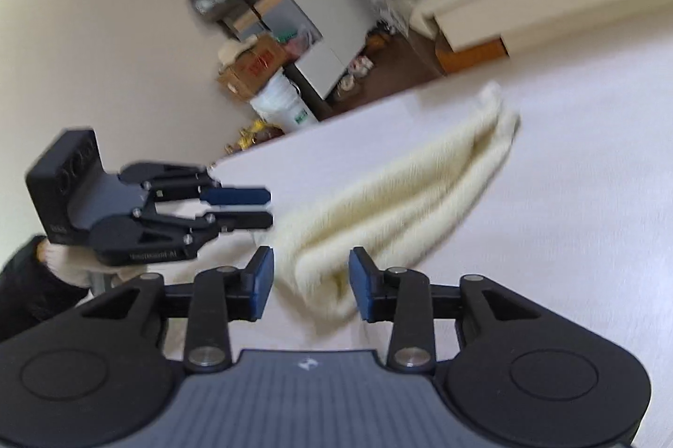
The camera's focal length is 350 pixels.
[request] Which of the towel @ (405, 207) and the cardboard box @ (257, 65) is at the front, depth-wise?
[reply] the towel
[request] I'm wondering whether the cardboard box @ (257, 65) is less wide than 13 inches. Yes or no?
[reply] yes
